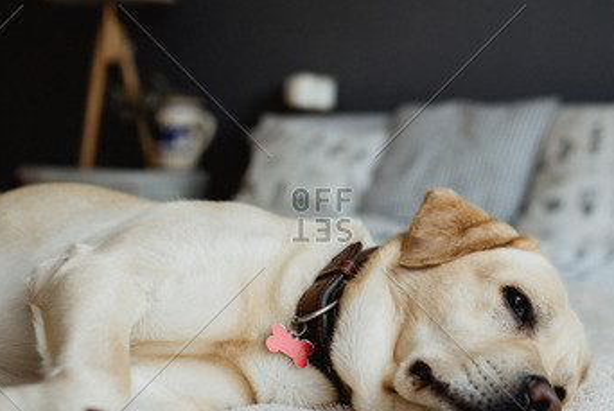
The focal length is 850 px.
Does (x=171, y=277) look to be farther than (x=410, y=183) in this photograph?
No

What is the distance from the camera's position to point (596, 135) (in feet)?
8.94

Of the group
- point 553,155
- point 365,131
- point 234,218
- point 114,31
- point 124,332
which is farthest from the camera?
point 114,31

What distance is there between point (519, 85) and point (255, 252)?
247 centimetres

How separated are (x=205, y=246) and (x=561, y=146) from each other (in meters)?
1.84

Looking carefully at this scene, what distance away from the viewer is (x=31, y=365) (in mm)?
1293

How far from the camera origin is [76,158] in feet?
16.2

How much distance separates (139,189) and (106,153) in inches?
46.5

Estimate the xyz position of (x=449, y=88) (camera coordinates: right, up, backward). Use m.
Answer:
(0.62, 0.50, -3.64)

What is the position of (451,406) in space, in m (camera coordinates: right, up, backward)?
(0.20, -0.28, -1.14)

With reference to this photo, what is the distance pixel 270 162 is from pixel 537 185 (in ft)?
3.50

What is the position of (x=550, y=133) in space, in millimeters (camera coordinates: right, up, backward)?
(844, 249, -2912)

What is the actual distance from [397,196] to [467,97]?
894mm

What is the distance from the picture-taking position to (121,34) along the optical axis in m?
4.26

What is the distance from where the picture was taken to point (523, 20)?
3495 mm

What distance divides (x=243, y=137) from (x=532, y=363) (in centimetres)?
326

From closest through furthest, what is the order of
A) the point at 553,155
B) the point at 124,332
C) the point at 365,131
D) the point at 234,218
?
1. the point at 124,332
2. the point at 234,218
3. the point at 553,155
4. the point at 365,131

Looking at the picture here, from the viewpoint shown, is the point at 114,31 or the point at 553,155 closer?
the point at 553,155

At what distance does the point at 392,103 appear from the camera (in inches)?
151

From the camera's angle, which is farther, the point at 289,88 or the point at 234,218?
the point at 289,88

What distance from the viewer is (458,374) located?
3.78ft

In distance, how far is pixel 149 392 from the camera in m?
1.15

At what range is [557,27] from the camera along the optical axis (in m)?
3.41
